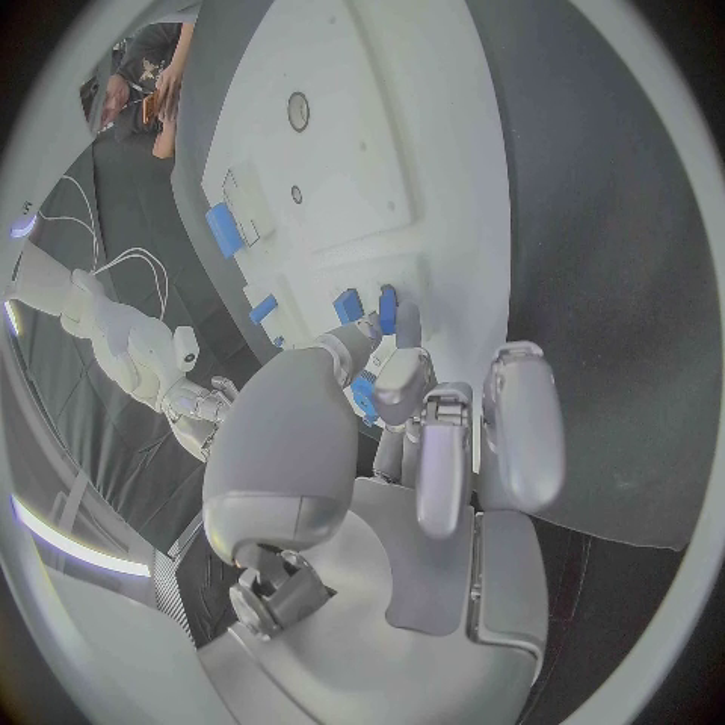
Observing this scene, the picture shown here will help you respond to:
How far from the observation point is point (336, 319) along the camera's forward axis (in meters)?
0.204

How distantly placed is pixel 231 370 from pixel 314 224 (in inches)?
46.57

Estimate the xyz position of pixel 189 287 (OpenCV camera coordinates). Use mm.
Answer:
(-856, -295, 752)

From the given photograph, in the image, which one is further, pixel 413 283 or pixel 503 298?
pixel 413 283

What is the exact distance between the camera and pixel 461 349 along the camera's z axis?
137 millimetres

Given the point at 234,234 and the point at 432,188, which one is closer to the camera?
the point at 432,188

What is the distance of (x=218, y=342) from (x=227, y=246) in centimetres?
94.5

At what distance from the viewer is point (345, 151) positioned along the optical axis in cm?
9.5

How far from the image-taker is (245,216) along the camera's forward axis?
0.173m

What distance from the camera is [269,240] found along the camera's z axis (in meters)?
0.205

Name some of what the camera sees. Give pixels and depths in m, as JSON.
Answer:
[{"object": "board", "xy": [357, 136], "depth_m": 0.086}]

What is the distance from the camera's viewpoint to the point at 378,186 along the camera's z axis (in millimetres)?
98

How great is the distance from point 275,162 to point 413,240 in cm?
12.7

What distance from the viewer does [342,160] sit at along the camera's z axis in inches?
3.92

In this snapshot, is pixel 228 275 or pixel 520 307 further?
pixel 228 275

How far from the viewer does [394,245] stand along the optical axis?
0.122 meters

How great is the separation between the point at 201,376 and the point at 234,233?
993 millimetres

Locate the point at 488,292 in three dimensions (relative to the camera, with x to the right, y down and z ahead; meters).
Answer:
(0.069, -0.033, 0.102)
